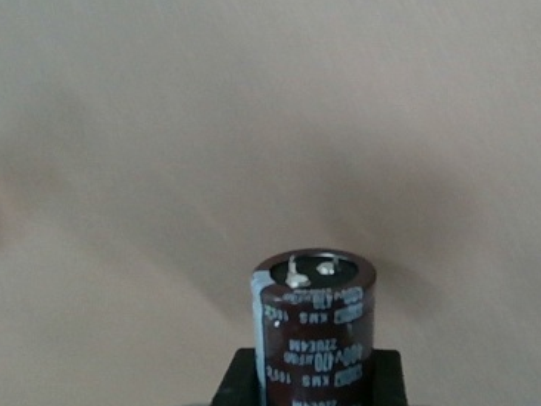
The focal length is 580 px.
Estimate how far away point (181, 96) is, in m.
0.175
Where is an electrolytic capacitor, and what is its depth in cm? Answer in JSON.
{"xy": [311, 360], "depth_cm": 13.1}
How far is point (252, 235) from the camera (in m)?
0.182
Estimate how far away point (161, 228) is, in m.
0.188
